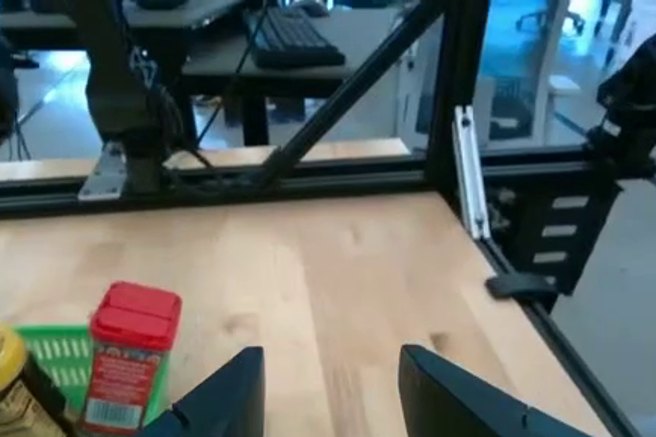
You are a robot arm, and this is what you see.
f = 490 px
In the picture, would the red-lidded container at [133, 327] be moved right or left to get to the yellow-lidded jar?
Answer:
left
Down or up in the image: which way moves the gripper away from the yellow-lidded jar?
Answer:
up
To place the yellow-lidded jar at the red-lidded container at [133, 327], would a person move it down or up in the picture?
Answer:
up
